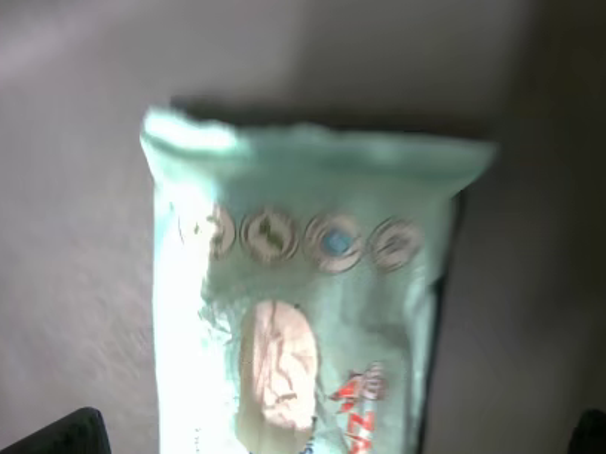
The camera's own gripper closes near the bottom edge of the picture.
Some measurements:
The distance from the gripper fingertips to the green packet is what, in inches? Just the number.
2.2
